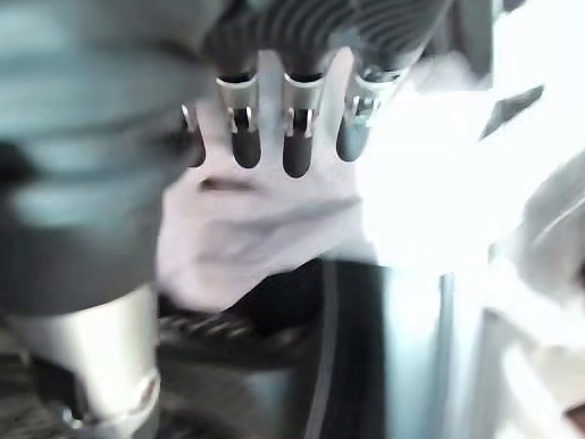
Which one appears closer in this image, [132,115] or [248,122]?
[132,115]

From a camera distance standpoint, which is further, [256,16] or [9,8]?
[256,16]

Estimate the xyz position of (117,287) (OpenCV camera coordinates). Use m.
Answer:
(-0.032, 0.012, 0.062)

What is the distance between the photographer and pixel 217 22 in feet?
0.225

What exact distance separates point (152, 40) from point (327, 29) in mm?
40

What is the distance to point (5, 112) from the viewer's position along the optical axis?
4.2 centimetres

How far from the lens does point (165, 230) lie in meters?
0.197

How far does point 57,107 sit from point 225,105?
0.324ft

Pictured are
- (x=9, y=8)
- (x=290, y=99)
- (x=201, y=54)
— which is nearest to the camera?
(x=9, y=8)

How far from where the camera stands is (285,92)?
13.7cm

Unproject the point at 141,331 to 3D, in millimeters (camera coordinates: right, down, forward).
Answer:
(-31, 23, 70)

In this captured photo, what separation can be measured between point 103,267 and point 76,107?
0.027 meters

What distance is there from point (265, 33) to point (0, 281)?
6.8 cm

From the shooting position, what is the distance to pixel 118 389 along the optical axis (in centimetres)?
6.9

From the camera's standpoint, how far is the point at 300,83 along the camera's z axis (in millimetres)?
128

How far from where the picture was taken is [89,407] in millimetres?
67

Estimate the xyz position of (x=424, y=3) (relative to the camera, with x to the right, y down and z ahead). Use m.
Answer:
(0.024, -0.039, 0.074)

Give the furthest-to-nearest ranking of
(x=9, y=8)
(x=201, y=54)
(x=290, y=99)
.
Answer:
1. (x=290, y=99)
2. (x=201, y=54)
3. (x=9, y=8)

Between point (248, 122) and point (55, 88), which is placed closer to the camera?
point (55, 88)

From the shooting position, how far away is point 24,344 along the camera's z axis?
0.202 feet

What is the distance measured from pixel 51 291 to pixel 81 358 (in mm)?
16

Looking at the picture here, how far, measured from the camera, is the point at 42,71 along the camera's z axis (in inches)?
1.66
